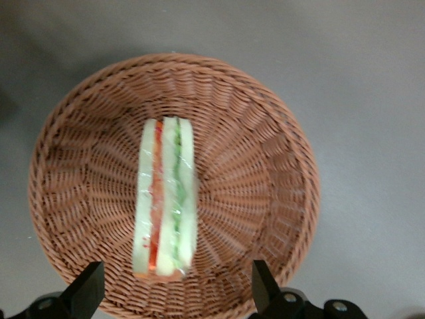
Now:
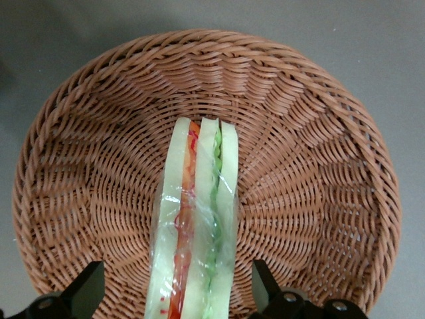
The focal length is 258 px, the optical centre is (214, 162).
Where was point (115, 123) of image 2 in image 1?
[101, 131]
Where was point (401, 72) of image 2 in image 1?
[312, 66]
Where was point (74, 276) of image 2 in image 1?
[82, 254]
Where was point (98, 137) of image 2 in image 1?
[88, 142]
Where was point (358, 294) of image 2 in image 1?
[298, 234]
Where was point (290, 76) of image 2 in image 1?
[220, 79]
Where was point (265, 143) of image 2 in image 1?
[217, 132]
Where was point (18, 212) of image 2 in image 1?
[33, 205]
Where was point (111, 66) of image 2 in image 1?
[92, 87]
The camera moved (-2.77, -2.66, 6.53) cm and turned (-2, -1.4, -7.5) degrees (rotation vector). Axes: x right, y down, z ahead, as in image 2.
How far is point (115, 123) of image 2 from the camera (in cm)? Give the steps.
Match in image 1: (101, 131)
Lens distortion: small
Without the rotation = (101, 131) rotated by (2, 1.4, 7.5) degrees = (113, 108)
Parallax in y = 108 − 123 = -15 px
Pixels from centre = 108 − 162 = -54 px
Depth = (focal length × move down − pixels from centre × move ahead) / parallax = (258 × (-2.66) − (-54) × 6.53) / (-15) = (-686.28 − (-352.62)) / (-15) = -333.66 / (-15) = 22.2 cm
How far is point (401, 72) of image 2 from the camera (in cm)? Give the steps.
Match in image 1: (312, 66)
Lens distortion: small
Without the rotation = (312, 66) rotated by (2, 1.4, 7.5) degrees = (333, 69)
Parallax in x = 333 − 401 = -68 px
Pixels from centre = 333 − 214 = 119 px
Depth = (focal length × move right − pixels from centre × move ahead) / parallax = (258 × (-2.77) − 119 × 6.53) / (-68) = (-714.66 − 777.07) / (-68) = -1491.73 / (-68) = 21.9 cm
